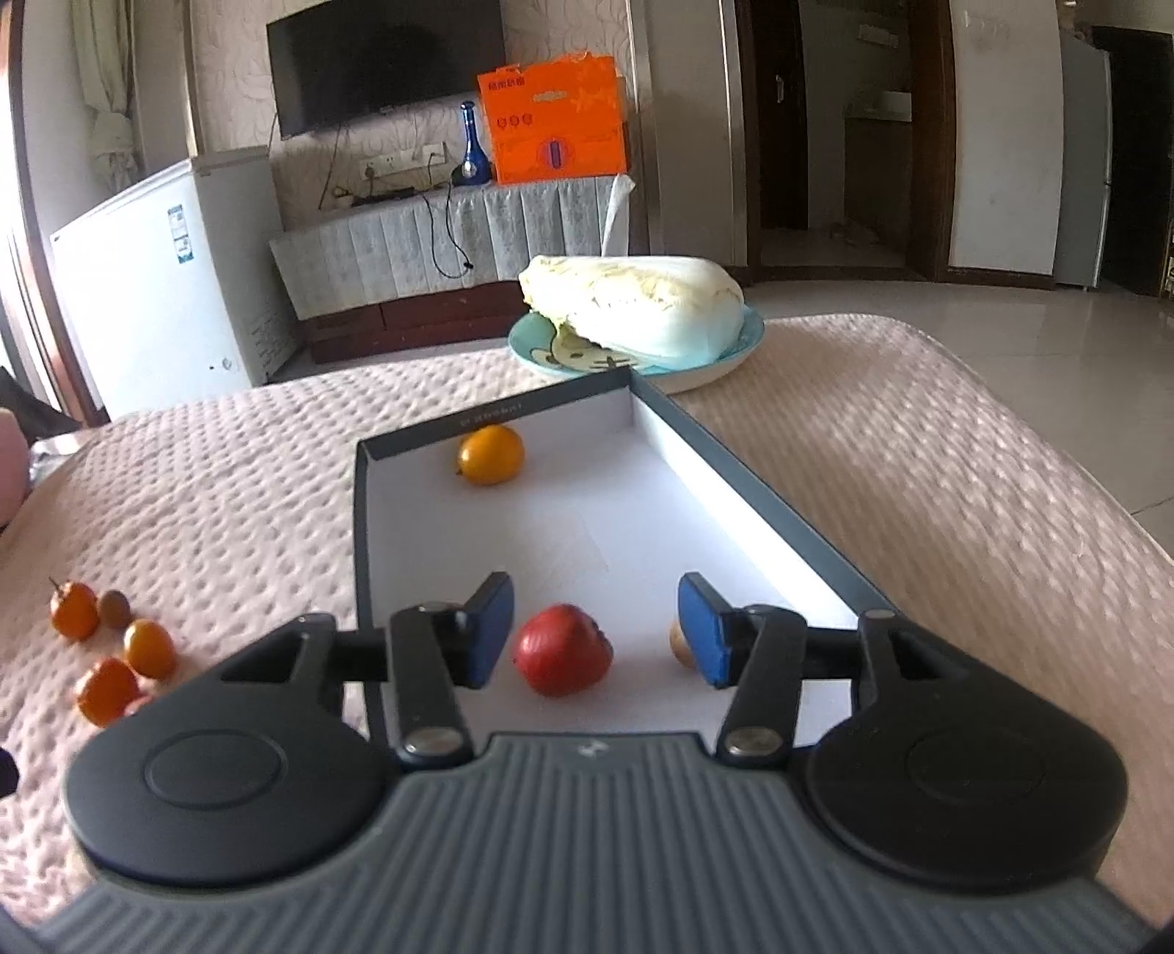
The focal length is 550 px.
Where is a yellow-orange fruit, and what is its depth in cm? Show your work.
Location: (489, 456)
Endpoints: (456, 455), (525, 455)
Span in pixels = 525 - 456 = 69 px
True span ≈ 3.9 cm
Distance = focal length · true span / span in pixels = 550 · 3.9 / 69 = 31.1 cm
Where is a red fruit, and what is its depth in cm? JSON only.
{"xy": [563, 649], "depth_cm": 17.7}
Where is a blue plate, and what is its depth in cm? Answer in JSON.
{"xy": [726, 362], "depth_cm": 36.7}
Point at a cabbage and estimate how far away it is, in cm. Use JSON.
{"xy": [634, 304], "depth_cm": 38.1}
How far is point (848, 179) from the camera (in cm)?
284.5
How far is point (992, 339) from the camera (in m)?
1.63
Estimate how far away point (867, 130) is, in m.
2.49
